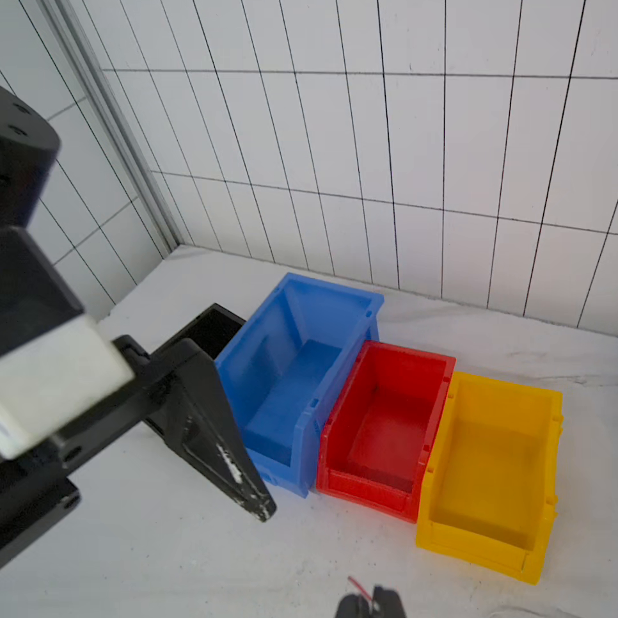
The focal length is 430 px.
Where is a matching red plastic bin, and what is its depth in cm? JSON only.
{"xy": [380, 433], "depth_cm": 55.6}
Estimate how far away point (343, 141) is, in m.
0.610
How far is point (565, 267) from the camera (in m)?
0.588
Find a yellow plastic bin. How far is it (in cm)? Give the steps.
Location: (486, 516)
Opposite edges: (473, 562), (517, 384)
Apparent size = √((517 - 473)² + (562 - 384)²) = 183 px
True size ≈ 18.3 cm
Depth = focal length × true size / apparent size = 430 × 18.3 / 183 = 43.0 cm
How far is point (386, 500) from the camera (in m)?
0.465
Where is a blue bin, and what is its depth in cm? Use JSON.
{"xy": [286, 361], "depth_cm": 63.6}
